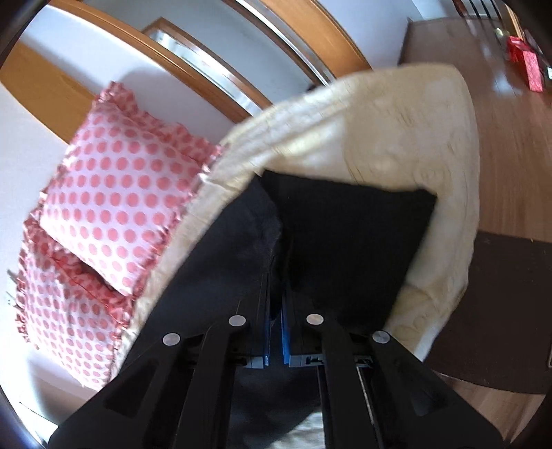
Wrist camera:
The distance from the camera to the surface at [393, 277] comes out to 97 mm.
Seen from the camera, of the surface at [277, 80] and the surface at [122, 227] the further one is the surface at [277, 80].
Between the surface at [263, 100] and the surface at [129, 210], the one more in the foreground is the surface at [129, 210].
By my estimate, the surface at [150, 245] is 397 mm from the camera.
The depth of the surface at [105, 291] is 430 mm.
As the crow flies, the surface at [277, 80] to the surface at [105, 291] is 2907 mm.
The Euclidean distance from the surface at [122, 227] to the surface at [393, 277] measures 470 mm.
